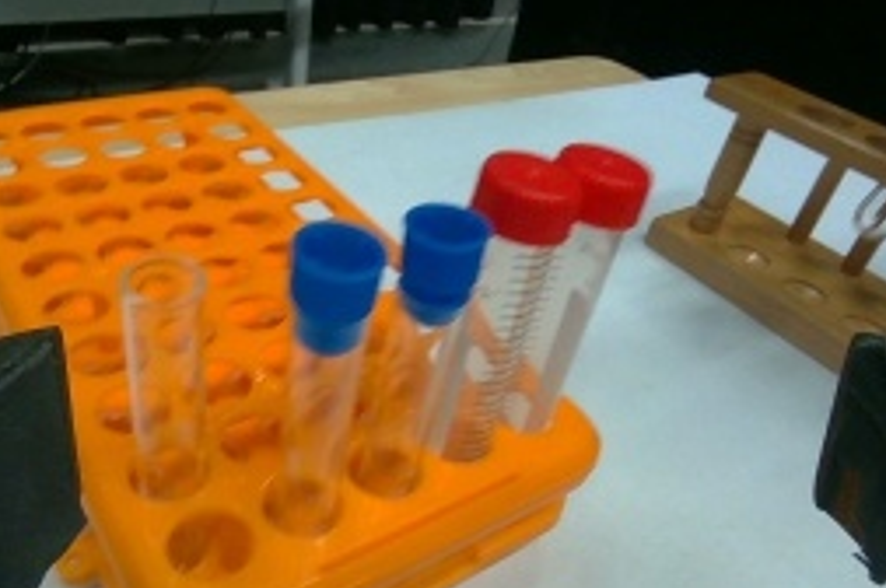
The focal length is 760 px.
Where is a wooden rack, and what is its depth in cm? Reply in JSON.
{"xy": [800, 285], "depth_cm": 34.2}
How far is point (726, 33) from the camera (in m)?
1.154
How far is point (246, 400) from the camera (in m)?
0.195
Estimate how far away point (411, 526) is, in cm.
17.2
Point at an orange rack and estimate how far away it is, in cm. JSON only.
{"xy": [99, 180], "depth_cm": 27.2}
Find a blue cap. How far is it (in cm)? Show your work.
Position in the image: (334, 250)
Edges: (337, 222), (337, 351)
Apparent size = 351 − 222 = 129 px
Real size ≈ 2.2 cm
Depth = focal length × real size / apparent size = 760 × 2.2 / 129 = 13.0 cm
